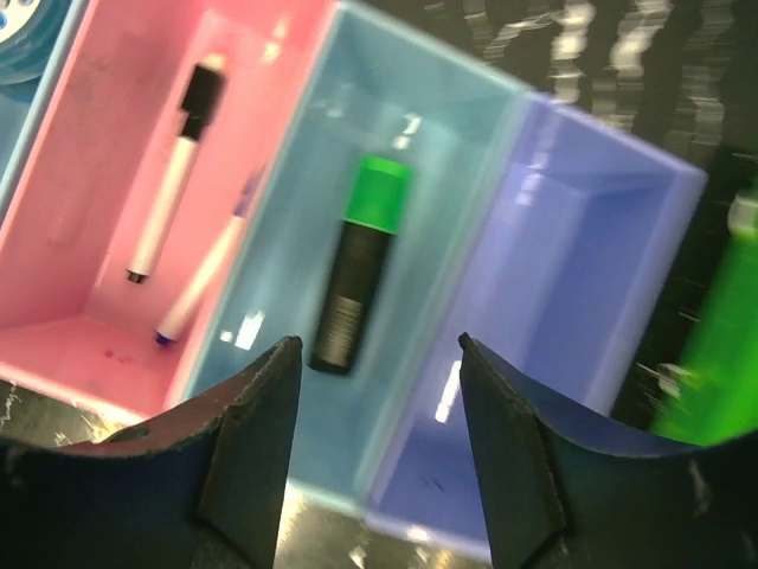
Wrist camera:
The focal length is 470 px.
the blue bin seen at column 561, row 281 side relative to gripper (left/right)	right
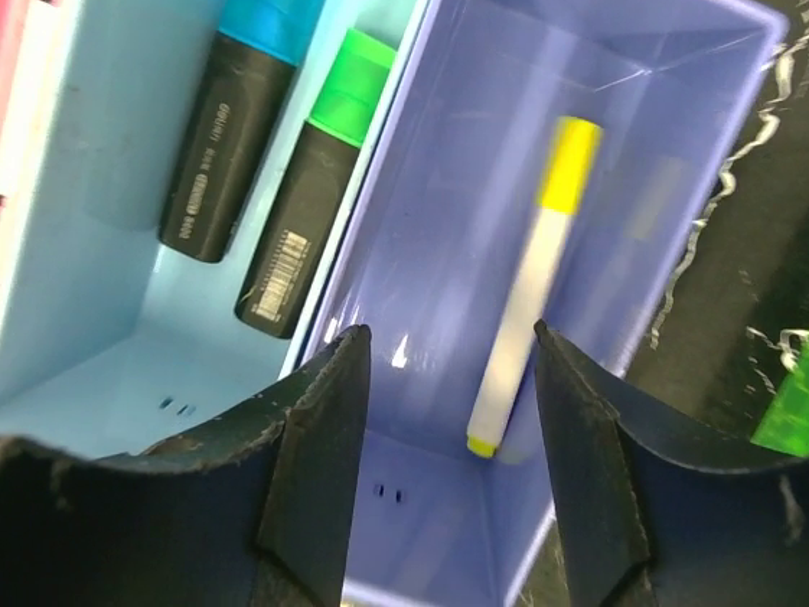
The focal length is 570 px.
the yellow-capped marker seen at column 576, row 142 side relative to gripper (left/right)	right
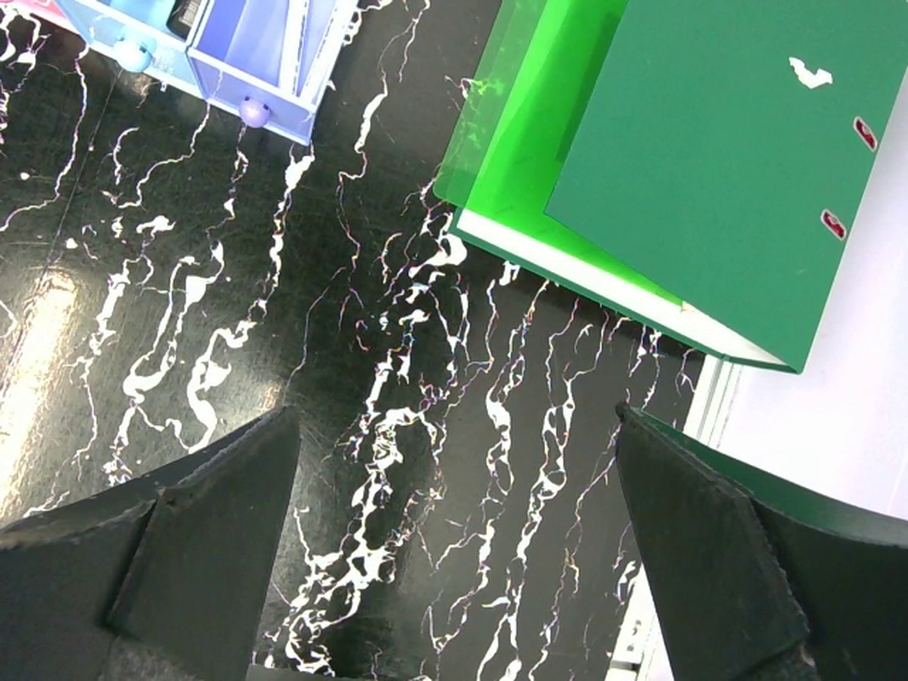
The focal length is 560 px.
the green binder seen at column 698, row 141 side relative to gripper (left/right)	right
